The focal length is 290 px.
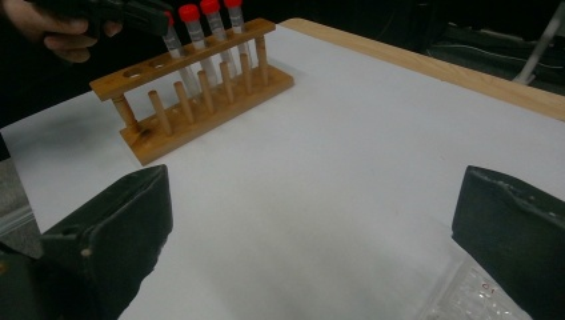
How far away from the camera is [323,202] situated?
28.5 centimetres

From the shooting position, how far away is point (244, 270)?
0.24m

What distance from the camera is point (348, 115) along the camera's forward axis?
37.8 centimetres

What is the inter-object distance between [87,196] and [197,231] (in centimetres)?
13.9

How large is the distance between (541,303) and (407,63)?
1.655ft

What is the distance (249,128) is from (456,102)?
27.5 centimetres

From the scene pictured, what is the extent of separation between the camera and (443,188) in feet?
0.94

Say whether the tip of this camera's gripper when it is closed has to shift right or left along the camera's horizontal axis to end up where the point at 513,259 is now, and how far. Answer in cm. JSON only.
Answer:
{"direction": "right", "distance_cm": 4.5}

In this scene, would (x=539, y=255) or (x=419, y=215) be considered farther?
(x=419, y=215)

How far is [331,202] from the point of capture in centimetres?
28.4

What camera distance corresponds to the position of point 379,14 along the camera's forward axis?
1443mm

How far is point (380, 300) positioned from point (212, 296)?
129mm

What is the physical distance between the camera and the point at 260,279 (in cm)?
23.4

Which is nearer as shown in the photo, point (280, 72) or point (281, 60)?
point (280, 72)

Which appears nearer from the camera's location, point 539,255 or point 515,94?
point 539,255

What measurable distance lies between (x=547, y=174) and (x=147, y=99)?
1.666 ft

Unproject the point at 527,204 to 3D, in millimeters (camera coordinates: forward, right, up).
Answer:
(64, 55, -10)

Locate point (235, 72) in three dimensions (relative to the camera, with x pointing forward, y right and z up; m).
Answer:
(0.409, -0.066, 0.123)

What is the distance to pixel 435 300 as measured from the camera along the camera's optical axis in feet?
0.70

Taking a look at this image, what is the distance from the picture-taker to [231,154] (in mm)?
342

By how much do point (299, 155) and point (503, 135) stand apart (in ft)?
0.77

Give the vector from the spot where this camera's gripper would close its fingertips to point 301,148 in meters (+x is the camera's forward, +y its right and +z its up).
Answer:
(0.227, 0.014, 0.019)

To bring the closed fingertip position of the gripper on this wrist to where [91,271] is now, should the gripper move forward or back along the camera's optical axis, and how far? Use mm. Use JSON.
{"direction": "back", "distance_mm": 57}

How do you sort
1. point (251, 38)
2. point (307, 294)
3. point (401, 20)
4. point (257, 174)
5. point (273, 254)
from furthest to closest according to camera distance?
1. point (401, 20)
2. point (251, 38)
3. point (257, 174)
4. point (273, 254)
5. point (307, 294)

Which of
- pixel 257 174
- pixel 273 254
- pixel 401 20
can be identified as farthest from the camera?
pixel 401 20

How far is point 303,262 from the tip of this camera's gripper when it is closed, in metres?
0.15

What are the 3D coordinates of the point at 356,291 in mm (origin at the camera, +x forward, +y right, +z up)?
(223, 57, -102)
